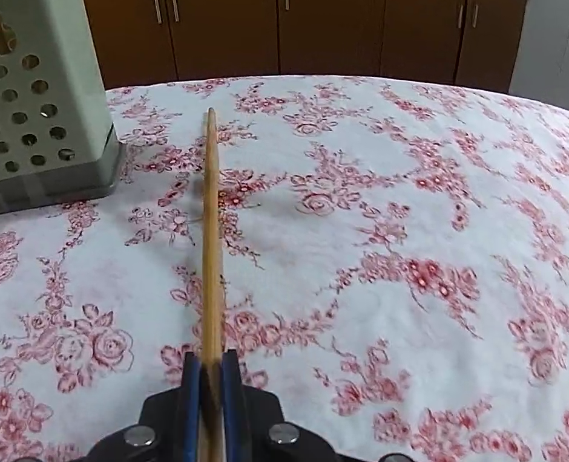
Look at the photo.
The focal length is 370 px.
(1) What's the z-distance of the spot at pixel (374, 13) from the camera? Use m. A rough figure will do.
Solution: 1.21
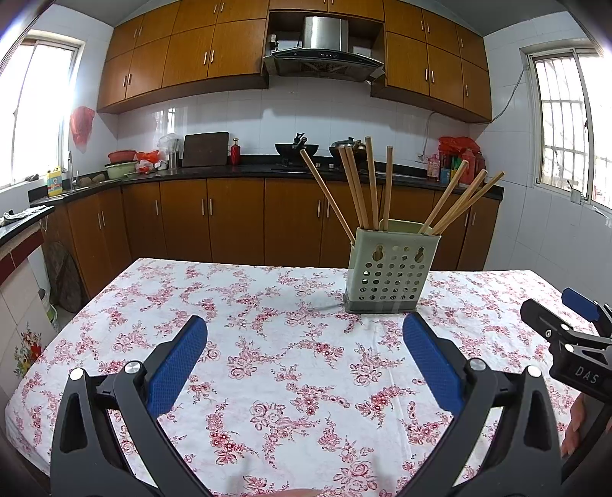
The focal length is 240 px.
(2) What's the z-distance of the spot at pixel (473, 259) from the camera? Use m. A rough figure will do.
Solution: 1.67
